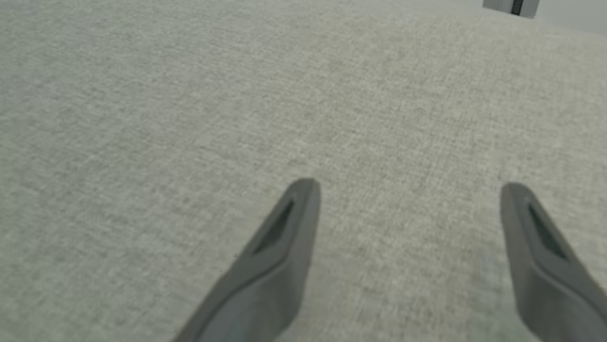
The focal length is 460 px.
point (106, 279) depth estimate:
11.5 centimeters
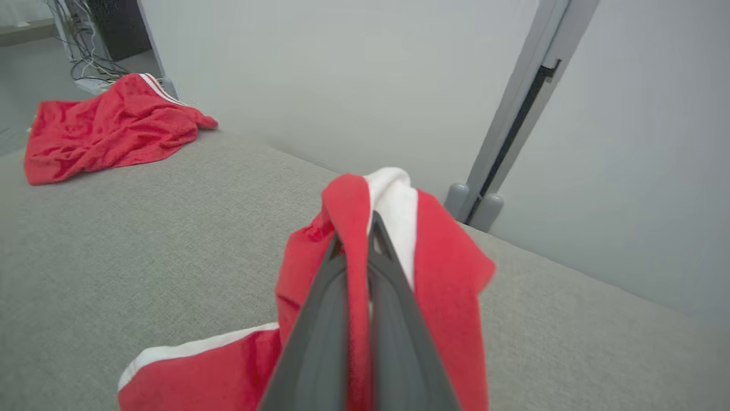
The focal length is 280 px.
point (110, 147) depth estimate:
34.4 centimeters
